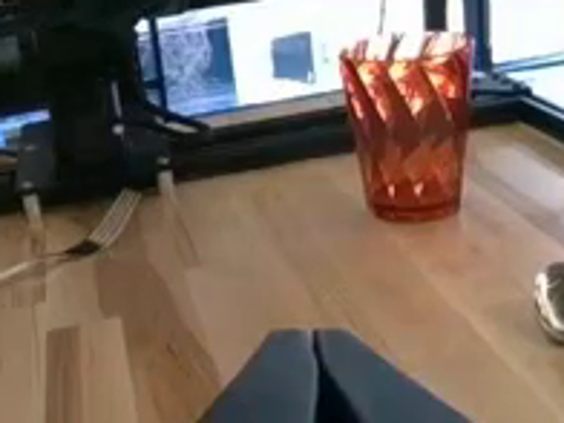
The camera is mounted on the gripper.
Given the spot at pixel (525,352) and the spot at pixel (430,225), the farther one from the lens is the spot at pixel (430,225).
The distance from the camera to the spot at pixel (479,332) comes out to 0.491 metres.
Going straight from the spot at pixel (208,151) to the spot at pixel (44,407) covers 0.355 metres.
The estimated depth of the spot at pixel (438,205) from the camera is 0.638 metres.
The range from the camera to the spot at pixel (208,151) is 0.779 metres.
In this image, the depth of the spot at pixel (47,366) is roughly 0.498 metres.
distance from the spot at pixel (430,225) to the spot at pixel (525,352) is roughly 0.174 metres
Between the spot at pixel (47,366) and the spot at pixel (438,205), the distance is 0.285 metres.
